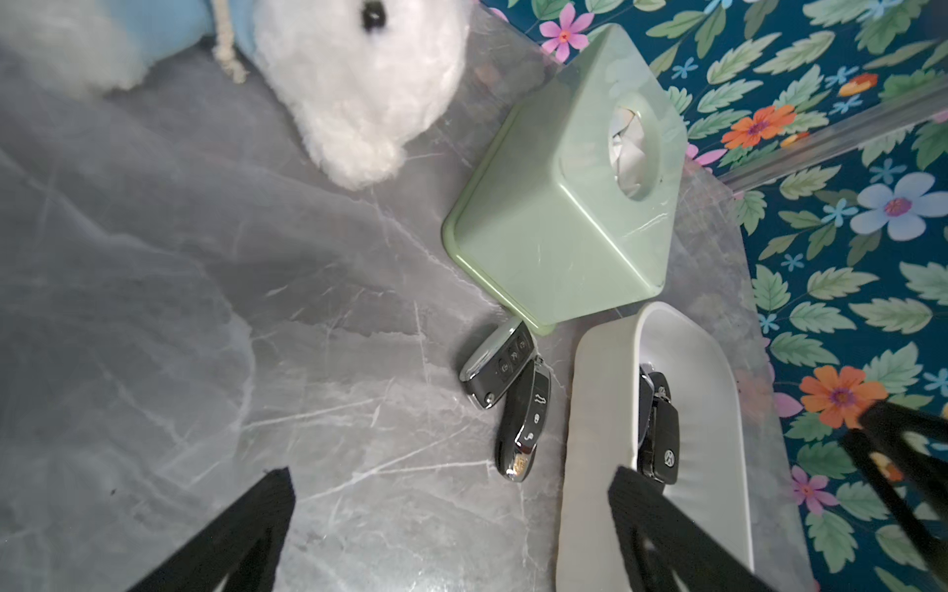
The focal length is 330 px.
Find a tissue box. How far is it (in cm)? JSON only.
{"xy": [561, 243], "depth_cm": 19.5}
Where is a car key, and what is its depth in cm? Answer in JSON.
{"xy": [495, 364], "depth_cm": 22.1}
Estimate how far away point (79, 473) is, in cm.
12.8
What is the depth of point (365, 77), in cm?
15.8
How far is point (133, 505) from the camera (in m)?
0.134
